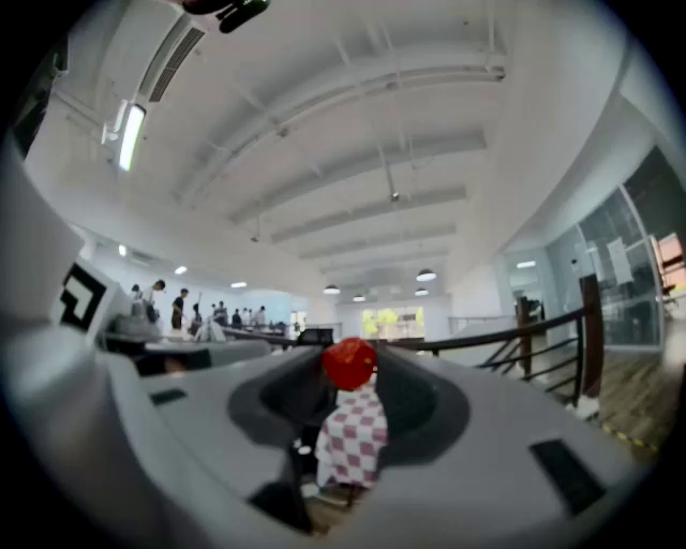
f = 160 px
Operator: What's the camera depth reading for the spot at pixel x=341, y=135?
Robot: 2.16 m.
Operator: Distance from camera: which is greater, the spot at pixel x=288, y=132 or the spot at pixel x=428, y=204?
Robot: The spot at pixel x=428, y=204.
Operator: Quick one: depth of the spot at pixel x=450, y=190?
Robot: 3.24 m.
Operator: How far into the scene is the spot at pixel x=443, y=252, counting from the camera?
Robot: 5.89 m.
Operator: What depth would a depth sensor at the camera report for the spot at pixel x=407, y=154?
Robot: 2.28 m.
